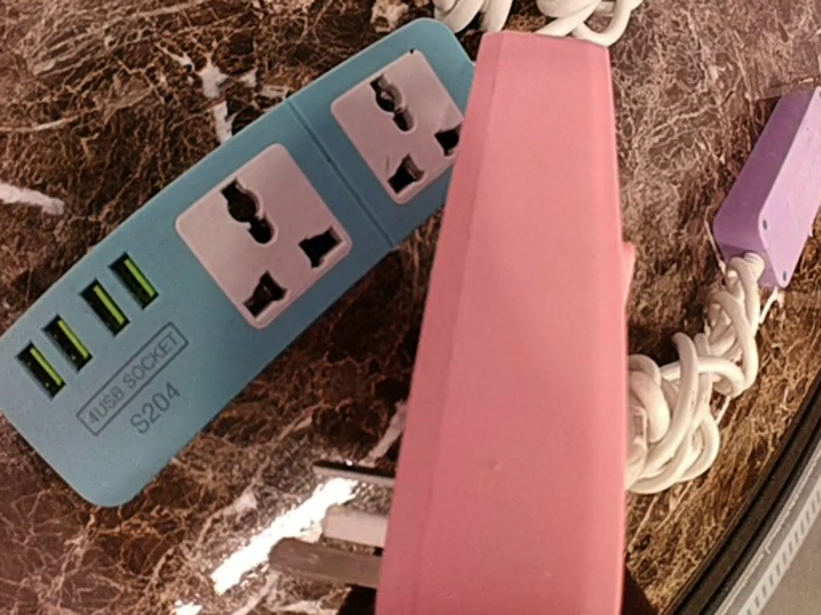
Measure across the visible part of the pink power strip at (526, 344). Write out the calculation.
True size ≈ 2.9 cm
Edges: (419, 341), (626, 348)
Size in pixels = √((626 - 419)² + (348 - 341)²) = 207 px
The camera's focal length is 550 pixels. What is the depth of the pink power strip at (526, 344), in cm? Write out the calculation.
Distance from the camera = focal length · true size / size in pixels = 550 · 2.9 / 207 = 7.7 cm
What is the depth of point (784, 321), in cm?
33.1
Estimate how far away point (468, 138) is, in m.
0.10
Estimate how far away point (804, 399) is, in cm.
35.6
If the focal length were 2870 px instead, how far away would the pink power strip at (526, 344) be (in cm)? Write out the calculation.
Distance from the camera = focal length · true size / size in pixels = 2870 · 2.9 / 207 = 40.2 cm
